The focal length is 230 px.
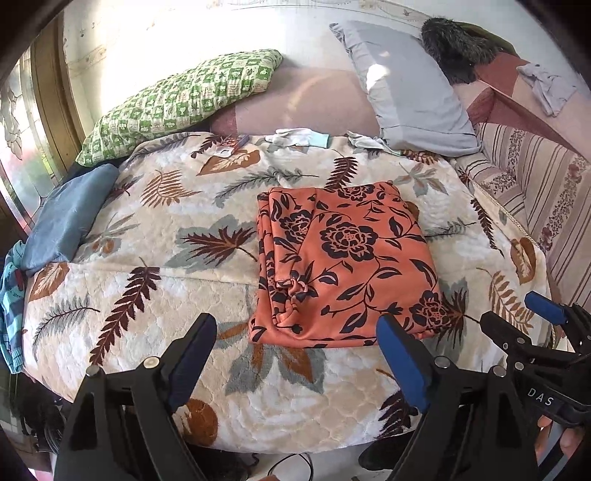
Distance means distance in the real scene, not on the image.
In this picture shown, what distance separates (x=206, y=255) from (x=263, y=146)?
0.373m

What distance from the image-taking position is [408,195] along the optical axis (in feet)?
1.468

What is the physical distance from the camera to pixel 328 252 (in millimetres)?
282

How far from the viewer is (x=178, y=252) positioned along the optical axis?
331 mm

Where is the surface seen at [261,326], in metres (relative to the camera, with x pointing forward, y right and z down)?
(0.224, -0.034, 0.074)

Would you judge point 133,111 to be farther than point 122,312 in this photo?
Yes

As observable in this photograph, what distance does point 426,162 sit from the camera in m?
0.526

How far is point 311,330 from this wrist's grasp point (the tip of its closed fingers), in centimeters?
10.3

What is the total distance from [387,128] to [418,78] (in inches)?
10.13

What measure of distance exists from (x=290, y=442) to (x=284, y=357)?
10.0 centimetres

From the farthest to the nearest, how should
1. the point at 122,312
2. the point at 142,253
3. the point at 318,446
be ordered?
the point at 142,253 → the point at 122,312 → the point at 318,446

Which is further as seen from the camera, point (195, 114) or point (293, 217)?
point (195, 114)

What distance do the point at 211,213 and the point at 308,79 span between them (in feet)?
1.777

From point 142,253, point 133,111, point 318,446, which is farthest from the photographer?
point 133,111

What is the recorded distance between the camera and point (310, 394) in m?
0.210

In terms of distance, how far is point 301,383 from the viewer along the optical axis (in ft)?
0.717

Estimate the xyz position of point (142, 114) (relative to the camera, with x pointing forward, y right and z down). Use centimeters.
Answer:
(44.6, -43.5, -40.1)

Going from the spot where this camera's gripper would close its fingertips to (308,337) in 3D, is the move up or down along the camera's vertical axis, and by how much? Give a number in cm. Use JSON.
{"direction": "down", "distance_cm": 4.8}

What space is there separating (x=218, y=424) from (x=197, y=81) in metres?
0.747

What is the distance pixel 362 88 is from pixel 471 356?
0.728 m

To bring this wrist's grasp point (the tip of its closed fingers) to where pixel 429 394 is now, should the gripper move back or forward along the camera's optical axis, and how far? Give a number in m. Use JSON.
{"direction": "back", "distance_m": 0.074}

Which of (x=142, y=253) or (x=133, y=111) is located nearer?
(x=142, y=253)

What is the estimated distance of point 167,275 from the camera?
0.988 ft

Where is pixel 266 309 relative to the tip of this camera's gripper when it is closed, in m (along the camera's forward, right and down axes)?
(0.109, -0.030, 0.024)

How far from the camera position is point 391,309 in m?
0.236

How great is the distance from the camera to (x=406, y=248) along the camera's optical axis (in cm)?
28.5

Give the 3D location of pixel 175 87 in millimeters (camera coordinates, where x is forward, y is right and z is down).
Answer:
(456, -345, -485)
